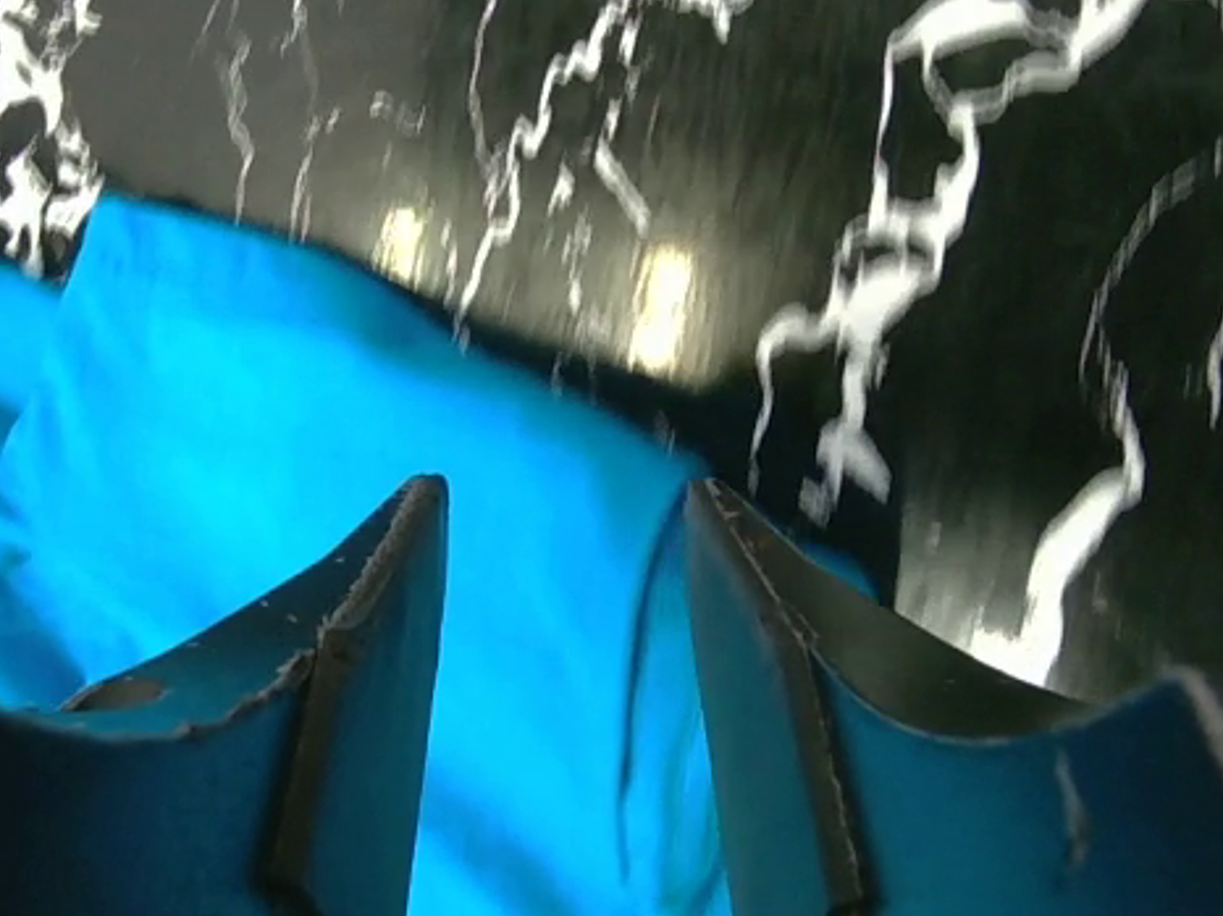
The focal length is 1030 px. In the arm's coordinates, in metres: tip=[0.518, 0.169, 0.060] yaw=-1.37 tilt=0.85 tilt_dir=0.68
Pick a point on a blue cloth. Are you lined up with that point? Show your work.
Blue cloth: pixel (6, 484)
Spot straight below the gripper: (625, 468)
Gap right in the image ≈ -0.174 m
Gap up in the image ≈ -0.024 m
Image right, in the arm's axes = (cos(yaw), sin(yaw)) = (cos(-1.37), sin(-1.37)) = (0.199, -0.980)
Image up, in the arm's axes = (-sin(yaw), cos(yaw)) = (0.980, 0.199)
Move = gap right × image right + gap up × image up = -0.174 × (0.199, -0.980) + (-0.024) × (0.980, 0.199) = (-0.058, 0.166) m
New position = tip + move = (0.518, 0.169) + (-0.058, 0.166) = (0.460, 0.335) m
Distance to move = √((-0.058)² + 0.166²) = 0.176 m
Lined up (within 0.02 m)? 0.176 ≥ 0.02, so no
